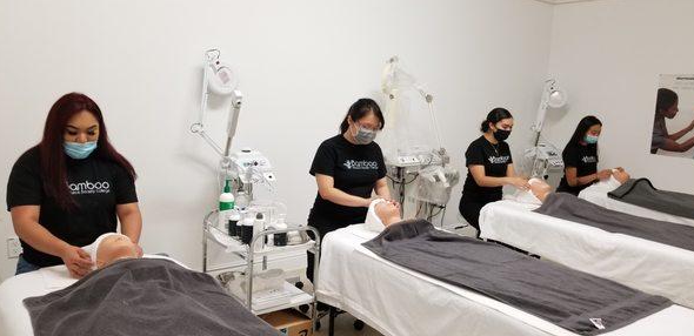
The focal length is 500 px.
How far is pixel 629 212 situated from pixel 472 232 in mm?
1535

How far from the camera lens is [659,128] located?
426cm

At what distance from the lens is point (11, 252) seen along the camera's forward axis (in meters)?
2.52

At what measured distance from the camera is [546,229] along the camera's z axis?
9.39 ft

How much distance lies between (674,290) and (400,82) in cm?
220

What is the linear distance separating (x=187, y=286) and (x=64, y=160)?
2.19ft

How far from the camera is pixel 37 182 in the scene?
69.2 inches

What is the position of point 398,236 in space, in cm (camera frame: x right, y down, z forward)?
(24, 32, 232)

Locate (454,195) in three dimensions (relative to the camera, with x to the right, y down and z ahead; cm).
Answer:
(98, 25, 456)

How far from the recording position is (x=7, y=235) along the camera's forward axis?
2500 mm

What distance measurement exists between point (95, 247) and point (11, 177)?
42 cm

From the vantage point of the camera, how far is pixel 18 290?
1566mm

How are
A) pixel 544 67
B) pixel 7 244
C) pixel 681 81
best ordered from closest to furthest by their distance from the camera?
1. pixel 7 244
2. pixel 681 81
3. pixel 544 67

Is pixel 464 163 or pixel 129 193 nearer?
pixel 129 193

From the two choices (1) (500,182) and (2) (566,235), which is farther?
(1) (500,182)

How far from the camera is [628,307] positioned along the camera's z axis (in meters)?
1.77

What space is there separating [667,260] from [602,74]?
106 inches

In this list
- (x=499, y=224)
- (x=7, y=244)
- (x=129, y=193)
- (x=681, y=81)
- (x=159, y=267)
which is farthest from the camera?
(x=681, y=81)

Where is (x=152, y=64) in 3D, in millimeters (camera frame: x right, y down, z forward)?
(-1071, -573, 2755)

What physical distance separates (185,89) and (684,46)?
3.92 metres

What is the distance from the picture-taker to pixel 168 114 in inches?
112

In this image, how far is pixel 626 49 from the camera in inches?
175

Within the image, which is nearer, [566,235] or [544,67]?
[566,235]
